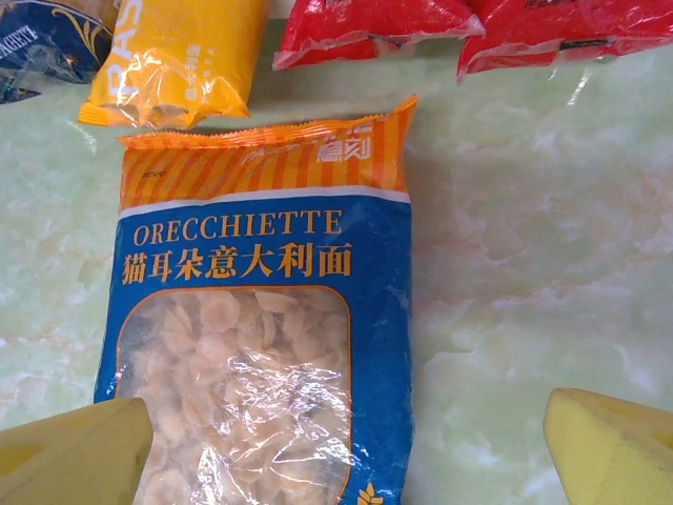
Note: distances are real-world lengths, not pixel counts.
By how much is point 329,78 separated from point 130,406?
0.245 m

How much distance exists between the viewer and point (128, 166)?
0.249m

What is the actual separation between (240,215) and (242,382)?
0.263 feet

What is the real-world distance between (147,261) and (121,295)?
0.94 inches

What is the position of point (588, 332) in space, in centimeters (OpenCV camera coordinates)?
(13.2, 4.2, 21.5)

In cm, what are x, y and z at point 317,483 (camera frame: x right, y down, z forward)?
(-1.0, 10.1, 17.9)

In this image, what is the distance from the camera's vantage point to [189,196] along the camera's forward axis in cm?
21.7

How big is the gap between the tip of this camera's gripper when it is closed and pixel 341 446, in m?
0.099

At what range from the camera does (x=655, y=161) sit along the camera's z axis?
0.758 feet

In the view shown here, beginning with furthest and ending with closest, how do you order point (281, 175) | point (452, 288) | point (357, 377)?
1. point (452, 288)
2. point (281, 175)
3. point (357, 377)

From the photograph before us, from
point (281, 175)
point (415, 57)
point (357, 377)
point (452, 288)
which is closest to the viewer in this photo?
point (357, 377)

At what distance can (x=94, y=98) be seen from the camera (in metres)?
0.199

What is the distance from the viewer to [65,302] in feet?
0.867

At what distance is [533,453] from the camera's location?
205 millimetres

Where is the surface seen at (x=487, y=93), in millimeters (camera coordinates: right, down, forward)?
(93, -101, 257)

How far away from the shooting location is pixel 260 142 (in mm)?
244

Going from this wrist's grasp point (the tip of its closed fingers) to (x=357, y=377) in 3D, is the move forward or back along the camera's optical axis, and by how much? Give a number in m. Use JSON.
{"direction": "forward", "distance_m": 0.091}

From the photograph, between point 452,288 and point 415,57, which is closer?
point 452,288

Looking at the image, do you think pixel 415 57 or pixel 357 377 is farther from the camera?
pixel 415 57

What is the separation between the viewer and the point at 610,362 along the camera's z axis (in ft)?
0.688

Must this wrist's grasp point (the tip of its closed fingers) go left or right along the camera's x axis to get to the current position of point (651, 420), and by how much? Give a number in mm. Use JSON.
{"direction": "right", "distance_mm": 55}

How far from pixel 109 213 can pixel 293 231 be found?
15.8 cm

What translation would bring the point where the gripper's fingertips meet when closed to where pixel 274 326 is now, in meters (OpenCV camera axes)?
(-0.032, -0.002, 0.099)

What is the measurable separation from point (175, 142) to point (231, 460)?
186 millimetres

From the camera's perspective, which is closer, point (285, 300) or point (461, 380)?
point (285, 300)

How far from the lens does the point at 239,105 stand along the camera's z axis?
0.185 meters

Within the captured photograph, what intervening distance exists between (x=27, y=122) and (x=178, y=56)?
20.6cm
